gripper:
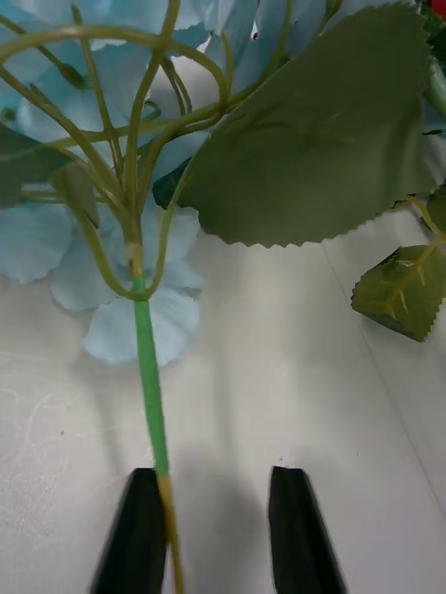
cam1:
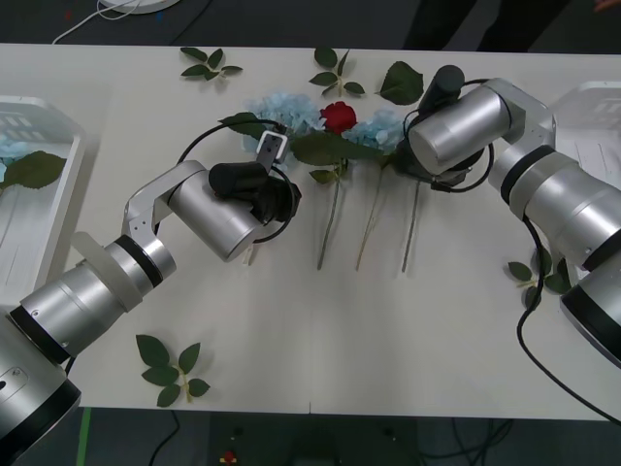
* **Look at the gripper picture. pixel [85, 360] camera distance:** 125 millimeters
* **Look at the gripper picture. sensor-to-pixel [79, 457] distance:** 118 millimeters
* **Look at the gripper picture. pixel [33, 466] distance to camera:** 116 millimeters
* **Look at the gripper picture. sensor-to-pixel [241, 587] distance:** 112 millimeters
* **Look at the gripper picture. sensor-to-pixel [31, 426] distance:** 119 millimeters
